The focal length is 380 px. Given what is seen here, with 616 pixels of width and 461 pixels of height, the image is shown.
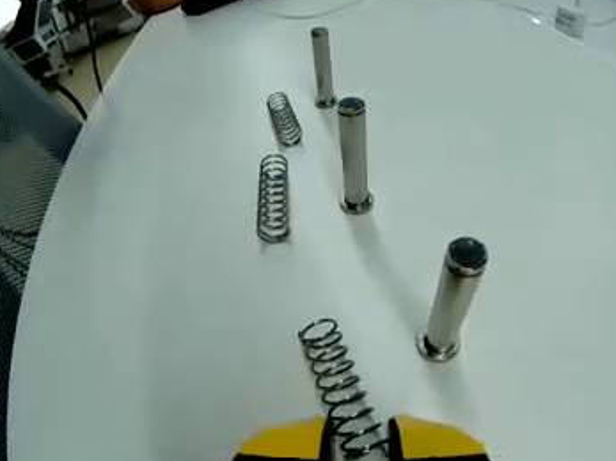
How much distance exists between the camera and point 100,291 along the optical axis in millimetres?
175

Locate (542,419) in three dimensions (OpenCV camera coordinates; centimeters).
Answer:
(8.3, 6.9, 10.4)

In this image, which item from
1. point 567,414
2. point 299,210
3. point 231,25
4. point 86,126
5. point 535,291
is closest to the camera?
point 567,414

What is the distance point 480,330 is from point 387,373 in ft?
0.14

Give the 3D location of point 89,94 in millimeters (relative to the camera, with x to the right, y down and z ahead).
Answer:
(-1859, -1125, 2608)

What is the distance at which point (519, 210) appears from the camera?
171mm

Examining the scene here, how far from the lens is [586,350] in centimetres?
11.6

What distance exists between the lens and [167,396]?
0.13 metres

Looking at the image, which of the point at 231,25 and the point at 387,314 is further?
the point at 231,25

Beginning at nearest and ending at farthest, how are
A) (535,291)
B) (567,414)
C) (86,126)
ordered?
(567,414)
(535,291)
(86,126)

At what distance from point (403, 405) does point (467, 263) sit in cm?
6.3

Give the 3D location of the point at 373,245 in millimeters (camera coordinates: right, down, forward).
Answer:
(30, 7, 170)

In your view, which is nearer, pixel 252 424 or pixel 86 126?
pixel 252 424

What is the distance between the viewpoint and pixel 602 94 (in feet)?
0.82

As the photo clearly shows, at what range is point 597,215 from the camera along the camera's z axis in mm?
161

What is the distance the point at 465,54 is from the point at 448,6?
197 millimetres

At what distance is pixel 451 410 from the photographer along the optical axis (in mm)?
114

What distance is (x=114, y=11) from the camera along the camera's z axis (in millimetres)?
3308

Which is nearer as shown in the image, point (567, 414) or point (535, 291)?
point (567, 414)

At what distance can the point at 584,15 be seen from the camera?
323 mm

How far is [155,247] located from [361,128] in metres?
0.12

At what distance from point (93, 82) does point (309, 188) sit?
3.55m

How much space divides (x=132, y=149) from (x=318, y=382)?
0.23 metres
